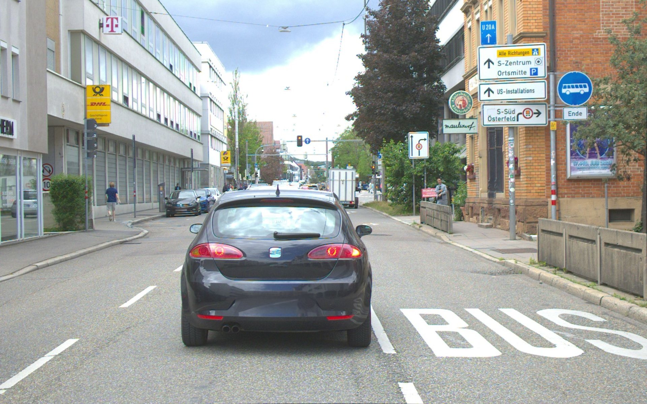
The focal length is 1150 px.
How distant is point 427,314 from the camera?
1384 centimetres

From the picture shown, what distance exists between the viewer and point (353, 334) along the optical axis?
388 inches

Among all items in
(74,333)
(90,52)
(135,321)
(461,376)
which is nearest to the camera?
(461,376)

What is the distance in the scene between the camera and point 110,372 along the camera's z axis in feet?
31.7

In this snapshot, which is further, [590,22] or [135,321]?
[590,22]

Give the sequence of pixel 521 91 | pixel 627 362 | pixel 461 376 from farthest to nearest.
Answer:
1. pixel 521 91
2. pixel 627 362
3. pixel 461 376

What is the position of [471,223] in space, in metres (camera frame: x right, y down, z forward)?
(5.03, 0.86, 38.68)

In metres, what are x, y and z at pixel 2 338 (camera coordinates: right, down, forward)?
(-3.39, 1.48, 12.26)

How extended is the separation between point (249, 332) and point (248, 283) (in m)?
0.41

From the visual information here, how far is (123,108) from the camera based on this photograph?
182ft

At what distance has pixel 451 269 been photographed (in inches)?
823

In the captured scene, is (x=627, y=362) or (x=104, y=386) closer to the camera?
(x=104, y=386)

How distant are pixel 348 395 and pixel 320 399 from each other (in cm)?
27

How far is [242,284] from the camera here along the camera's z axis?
975 cm

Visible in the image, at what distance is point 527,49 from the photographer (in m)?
29.6

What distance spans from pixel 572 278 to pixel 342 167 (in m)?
55.1

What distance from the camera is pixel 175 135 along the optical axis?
249 ft

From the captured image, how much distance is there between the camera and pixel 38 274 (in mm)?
22038

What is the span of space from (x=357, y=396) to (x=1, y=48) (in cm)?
2324

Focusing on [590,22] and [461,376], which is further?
[590,22]

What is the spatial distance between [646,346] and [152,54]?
186 feet

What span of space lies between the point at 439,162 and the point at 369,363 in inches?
1641

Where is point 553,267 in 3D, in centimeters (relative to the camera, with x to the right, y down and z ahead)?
(394, 117, 1957)
